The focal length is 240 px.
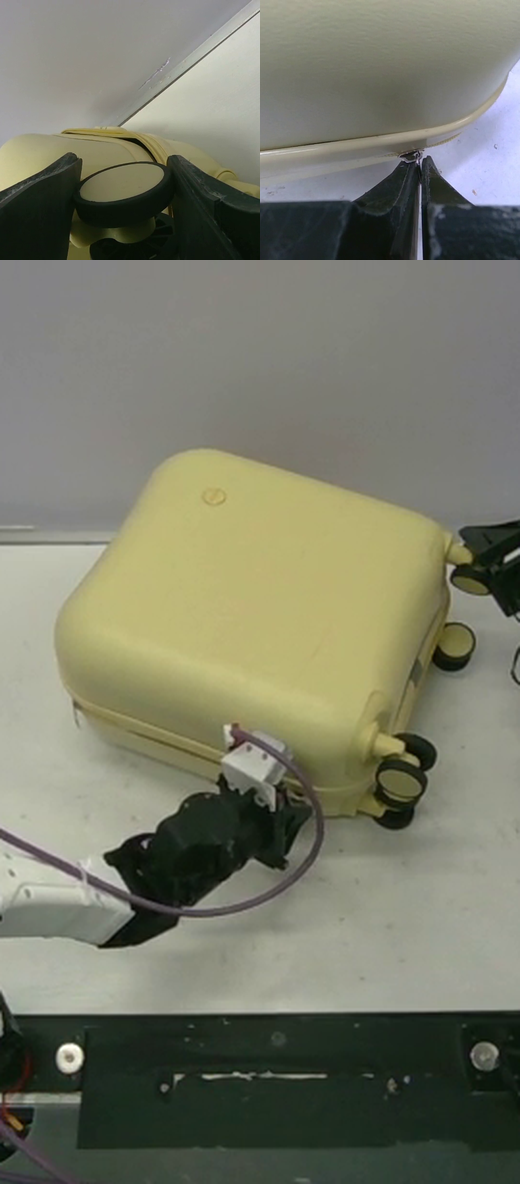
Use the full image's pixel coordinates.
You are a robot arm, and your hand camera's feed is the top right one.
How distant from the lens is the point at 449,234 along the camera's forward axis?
0.099ft

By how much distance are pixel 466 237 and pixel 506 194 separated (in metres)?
0.24

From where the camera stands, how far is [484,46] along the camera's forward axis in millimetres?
64

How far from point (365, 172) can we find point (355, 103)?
0.545ft

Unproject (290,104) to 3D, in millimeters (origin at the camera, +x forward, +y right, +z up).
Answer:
(68, -26, 7)

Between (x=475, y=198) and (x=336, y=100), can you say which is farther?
(x=475, y=198)

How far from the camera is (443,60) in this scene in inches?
2.57

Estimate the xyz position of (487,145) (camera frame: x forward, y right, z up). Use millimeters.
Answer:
(258, 114, -18)

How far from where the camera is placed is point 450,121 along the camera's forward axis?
0.10 metres

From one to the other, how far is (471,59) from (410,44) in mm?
20

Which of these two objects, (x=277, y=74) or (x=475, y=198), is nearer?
(x=277, y=74)

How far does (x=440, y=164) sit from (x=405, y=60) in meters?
0.19

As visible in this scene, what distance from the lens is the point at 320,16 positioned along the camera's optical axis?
0.05 metres

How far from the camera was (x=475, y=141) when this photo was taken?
10.16 inches

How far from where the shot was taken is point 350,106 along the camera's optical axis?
74 millimetres

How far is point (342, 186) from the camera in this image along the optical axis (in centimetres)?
22.4

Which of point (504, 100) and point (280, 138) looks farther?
point (504, 100)
